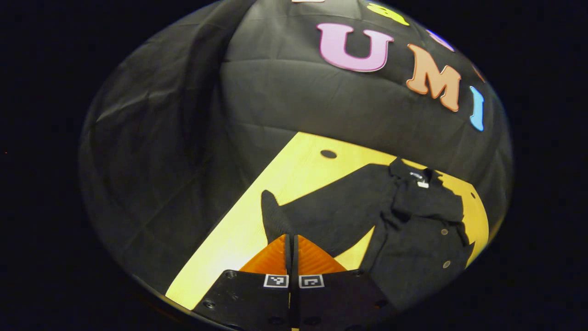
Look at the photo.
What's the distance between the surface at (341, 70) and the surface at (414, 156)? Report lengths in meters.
about 0.516 meters
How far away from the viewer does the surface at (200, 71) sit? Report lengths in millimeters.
about 336 millimeters
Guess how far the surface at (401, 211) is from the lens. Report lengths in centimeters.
about 21.1 centimeters
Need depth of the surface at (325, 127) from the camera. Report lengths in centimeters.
about 55.6 centimeters
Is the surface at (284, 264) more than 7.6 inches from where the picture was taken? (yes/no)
no
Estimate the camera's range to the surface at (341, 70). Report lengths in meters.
about 0.414 meters
